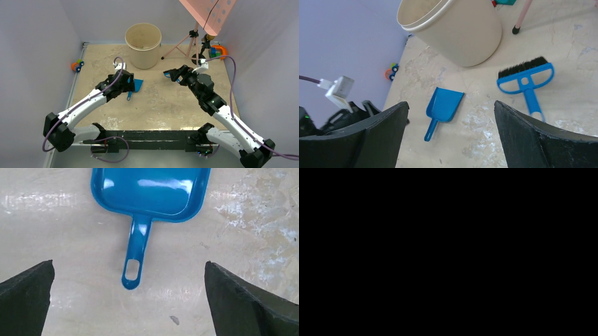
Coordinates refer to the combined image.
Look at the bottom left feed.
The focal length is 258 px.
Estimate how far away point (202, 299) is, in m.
0.294
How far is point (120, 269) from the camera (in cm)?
28.4
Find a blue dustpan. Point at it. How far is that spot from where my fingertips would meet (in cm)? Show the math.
Where the fingertips would meet: pixel (128, 268), depth ≈ 14.8 cm
Blue dustpan: pixel (151, 170), depth ≈ 28.0 cm
Ahead = object depth − fingertip depth = 28.0 − 14.8 = 13.2 cm
Right of the fingertips ≈ 1.8 cm
Down from the fingertips ≈ -8.5 cm
Total distance = √(ahead² + right² + down²) = √(13.2² + 1.8² + (-8.5)²) = 15.8 cm
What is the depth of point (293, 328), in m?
0.063
